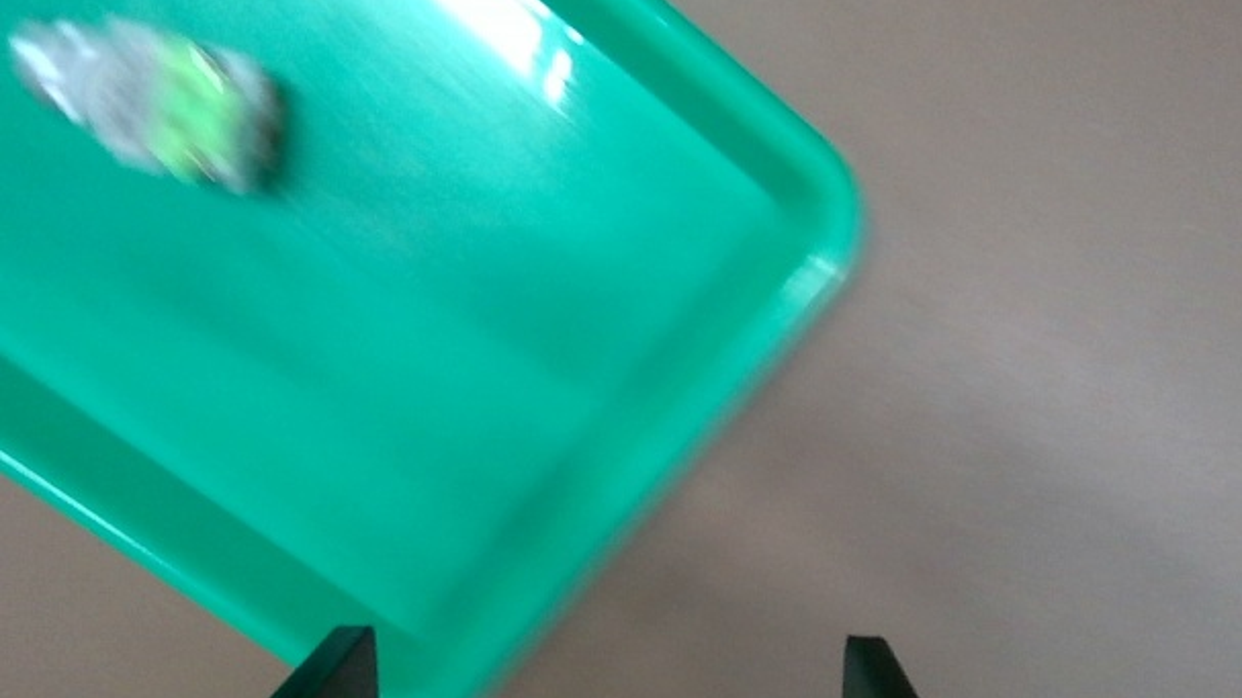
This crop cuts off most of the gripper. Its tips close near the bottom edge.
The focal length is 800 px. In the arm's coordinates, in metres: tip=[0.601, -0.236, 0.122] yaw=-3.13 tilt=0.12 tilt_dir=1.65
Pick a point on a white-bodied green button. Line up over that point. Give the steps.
White-bodied green button: at (154, 97)
Going straight down, the gripper lands at: (627, 502)
Gap right in the picture: about -0.133 m
Gap up in the picture: about 0.132 m
Picture right, in the arm's axes = (cos(yaw), sin(yaw)) = (cos(-3.13), sin(-3.13)) = (-1.000, -0.012)
Picture up, in the arm's axes = (-sin(yaw), cos(yaw)) = (0.012, -1.000)
Move = gap right * picture right + gap up * picture up = -0.133 * (-1.000, -0.012) + 0.132 * (0.012, -1.000) = (0.135, -0.130) m
New position = tip + move = (0.601, -0.236) + (0.135, -0.130) = (0.736, -0.366) m
Distance to move = sqrt(0.135^2 + (-0.130)^2) = 0.187 m
Lined up before the move (within 0.02 m)? 0.187 >= 0.02, so no
